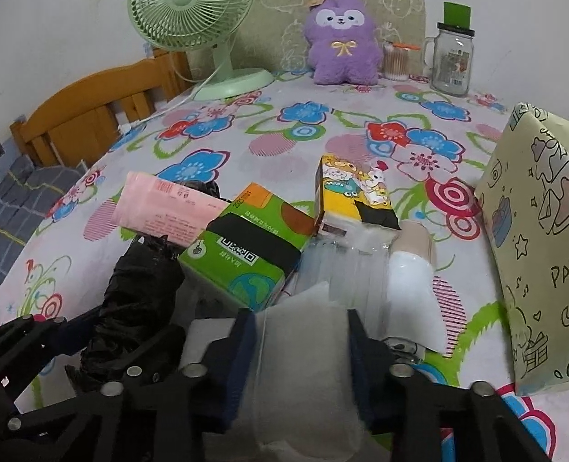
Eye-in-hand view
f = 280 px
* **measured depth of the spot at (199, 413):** 6cm
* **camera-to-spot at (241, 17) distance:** 36cm
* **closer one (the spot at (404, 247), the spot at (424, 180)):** The spot at (404, 247)
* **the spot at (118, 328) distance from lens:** 12cm
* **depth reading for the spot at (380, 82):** 46cm
